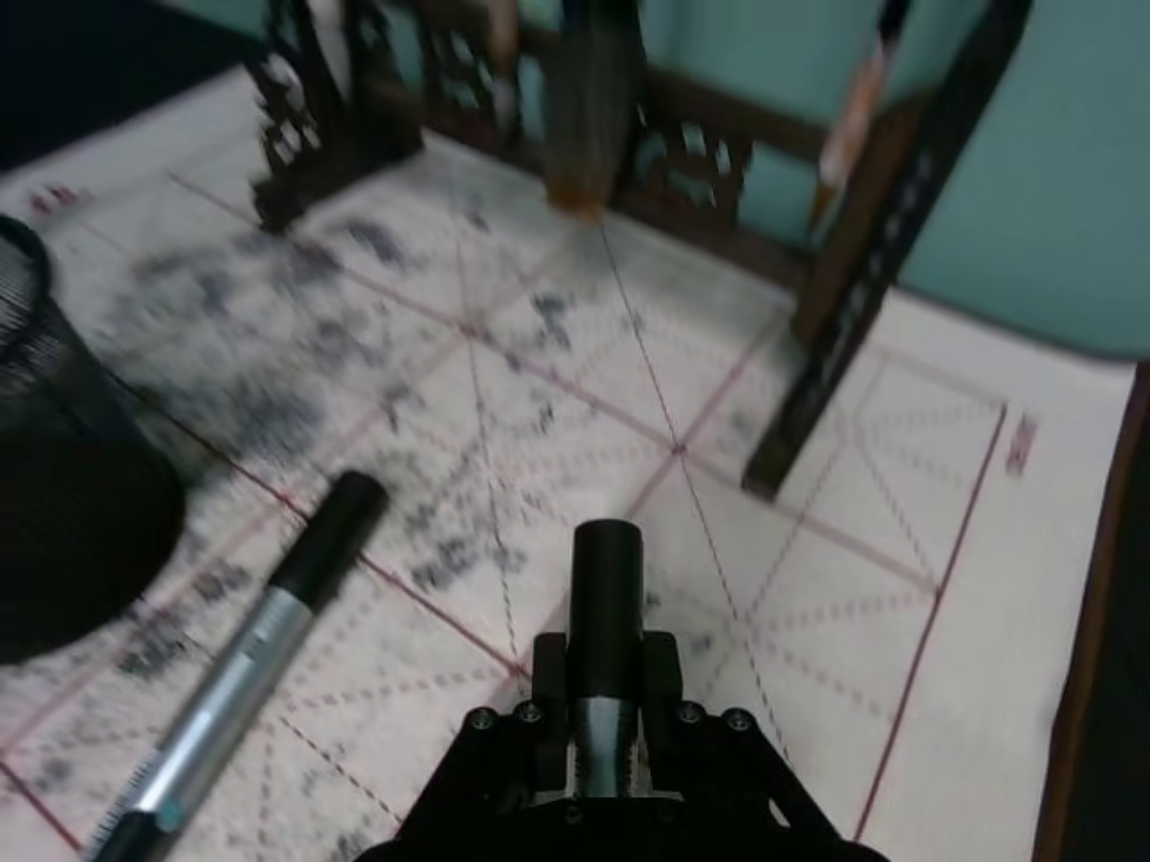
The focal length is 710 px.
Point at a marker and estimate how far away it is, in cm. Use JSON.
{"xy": [169, 785], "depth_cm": 16.5}
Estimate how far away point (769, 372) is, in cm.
25.5
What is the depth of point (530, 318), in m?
0.265
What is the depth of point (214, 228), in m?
0.291
